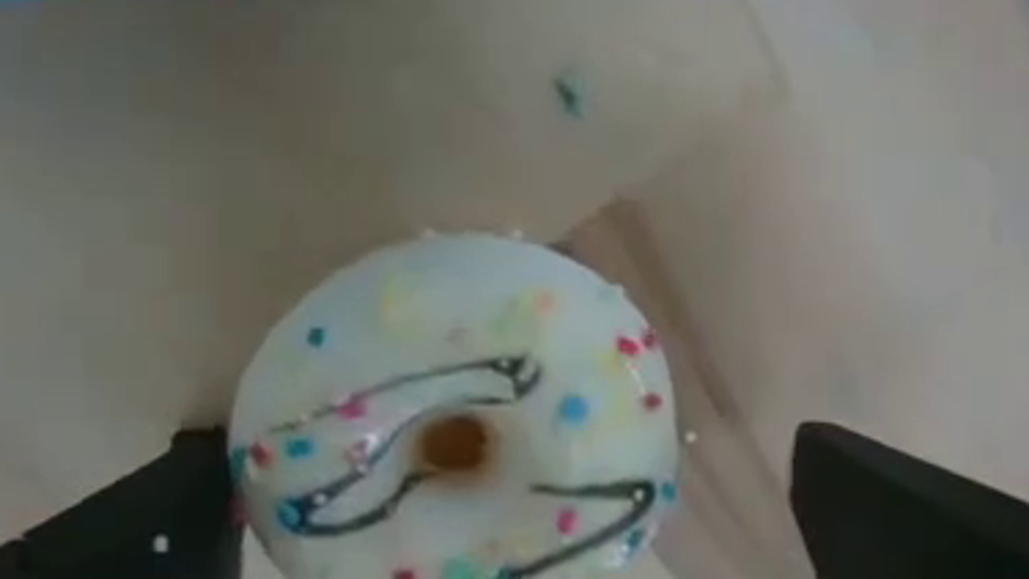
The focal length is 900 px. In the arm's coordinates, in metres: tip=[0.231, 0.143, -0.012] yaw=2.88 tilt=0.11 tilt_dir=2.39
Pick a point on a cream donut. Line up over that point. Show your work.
Cream donut: at (454, 426)
Spot straight below the gripper: (520, 458)
Gap right in the picture ~ -0.010 m
Gap up in the picture ~ 0.010 m
Picture right, in the arm's axes = (cos(yaw), sin(yaw)) = (cos(2.88), sin(2.88)) = (-0.966, 0.259)
Picture up, in the arm's axes = (-sin(yaw), cos(yaw)) = (-0.259, -0.966)
Move = gap right * picture right + gap up * picture up = -0.010 * (-0.966, 0.259) + 0.010 * (-0.259, -0.966) = (0.007, -0.012) m
New position = tip + move = (0.231, 0.143) + (0.007, -0.012) = (0.238, 0.131) m
Length of the move = sqrt(0.007**2 + (-0.012)**2) = 0.014 m
Lined up to begin with (within 0.02 m)? 0.014 < 0.02, so yes
